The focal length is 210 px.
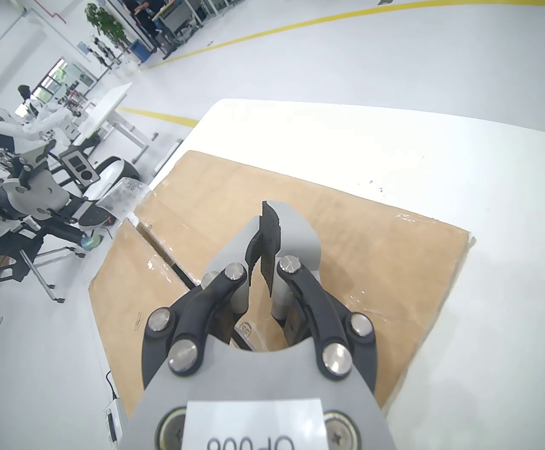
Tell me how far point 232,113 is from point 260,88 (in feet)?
4.603

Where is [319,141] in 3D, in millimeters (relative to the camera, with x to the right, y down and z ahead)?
(103, -143, 389)

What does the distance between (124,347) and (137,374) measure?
0.100 feet

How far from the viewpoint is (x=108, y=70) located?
15.361ft

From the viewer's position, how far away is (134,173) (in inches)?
69.63

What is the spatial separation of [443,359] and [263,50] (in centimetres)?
264.5

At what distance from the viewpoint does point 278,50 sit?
1921 mm

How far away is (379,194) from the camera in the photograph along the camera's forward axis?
0.288 m

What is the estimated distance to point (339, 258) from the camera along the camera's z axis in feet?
0.402

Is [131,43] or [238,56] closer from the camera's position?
[238,56]

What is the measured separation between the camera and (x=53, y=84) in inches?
161.62

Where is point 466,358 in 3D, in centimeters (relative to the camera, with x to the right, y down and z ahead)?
(19.5, 13.9, 17.3)

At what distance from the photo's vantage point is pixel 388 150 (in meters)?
0.309

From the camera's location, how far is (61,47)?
398.0 centimetres

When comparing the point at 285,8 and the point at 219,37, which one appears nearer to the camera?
the point at 285,8

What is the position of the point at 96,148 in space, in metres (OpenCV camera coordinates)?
(-2.654, -1.042, 3.063)

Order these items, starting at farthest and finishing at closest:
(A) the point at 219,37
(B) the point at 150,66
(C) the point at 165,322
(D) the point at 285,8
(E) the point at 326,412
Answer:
1. (B) the point at 150,66
2. (A) the point at 219,37
3. (D) the point at 285,8
4. (C) the point at 165,322
5. (E) the point at 326,412

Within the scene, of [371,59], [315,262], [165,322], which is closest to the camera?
[165,322]

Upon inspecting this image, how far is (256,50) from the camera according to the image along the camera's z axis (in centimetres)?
211.7

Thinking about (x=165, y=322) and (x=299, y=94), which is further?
(x=299, y=94)

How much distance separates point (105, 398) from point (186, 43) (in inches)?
195.76

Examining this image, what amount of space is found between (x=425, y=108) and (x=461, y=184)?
3.503 ft

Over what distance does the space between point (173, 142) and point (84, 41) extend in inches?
200.71
